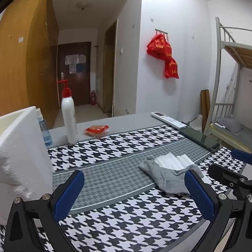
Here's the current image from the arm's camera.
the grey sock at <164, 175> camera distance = 234 millimetres.
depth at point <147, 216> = 159 millimetres.
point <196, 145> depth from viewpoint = 359 millimetres.
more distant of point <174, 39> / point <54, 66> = Point <54, 66>.
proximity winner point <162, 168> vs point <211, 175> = Point <211, 175>.
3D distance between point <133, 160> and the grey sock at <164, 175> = 92 millimetres.
